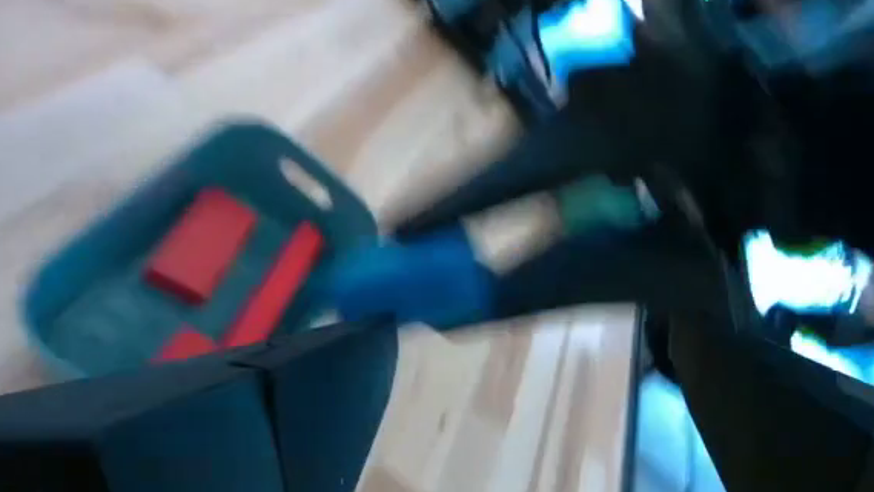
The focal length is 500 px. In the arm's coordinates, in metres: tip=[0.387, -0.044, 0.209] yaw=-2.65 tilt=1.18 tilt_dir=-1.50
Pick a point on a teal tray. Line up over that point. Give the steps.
Teal tray: pixel (105, 272)
Going straight down, the gripper lands at: (186, 485)
Gap right in the picture ≈ -0.069 m
Gap up in the picture ≈ 0.082 m
Picture right, in the arm's axes = (cos(yaw), sin(yaw)) = (cos(-2.65), sin(-2.65)) = (-0.882, -0.472)
Picture up, in the arm's axes = (-sin(yaw), cos(yaw)) = (0.472, -0.882)
Move = gap right · picture right + gap up · picture up = -0.069 · (-0.882, -0.472) + 0.082 · (0.472, -0.882) = (0.100, -0.040) m
New position = tip + move = (0.387, -0.044) + (0.100, -0.040) = (0.487, -0.084) m
Length of the move = √(0.100² + (-0.040)²) = 0.108 m
Lined up to begin with (within 0.02 m)? 0.108 ≥ 0.02, so no
